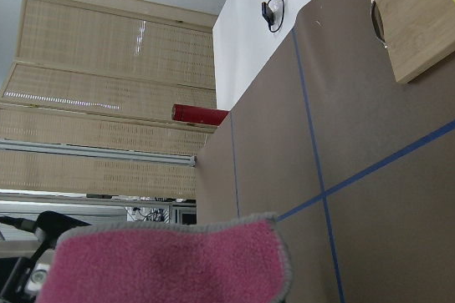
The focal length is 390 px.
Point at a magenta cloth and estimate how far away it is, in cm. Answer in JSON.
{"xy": [144, 277], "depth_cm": 18.5}
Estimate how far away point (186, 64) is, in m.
2.470
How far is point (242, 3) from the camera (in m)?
1.529
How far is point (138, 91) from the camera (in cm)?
230.8
